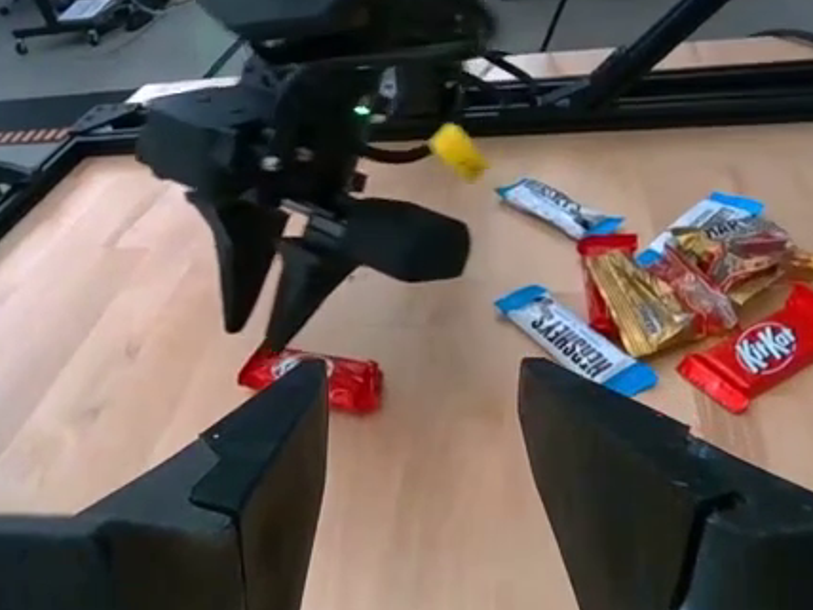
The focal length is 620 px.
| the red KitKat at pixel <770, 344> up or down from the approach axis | down |
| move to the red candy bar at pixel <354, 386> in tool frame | left: 1.8 cm, down: 10.9 cm and forward: 20.0 cm |
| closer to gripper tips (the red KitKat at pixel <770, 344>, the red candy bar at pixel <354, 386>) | the red candy bar |
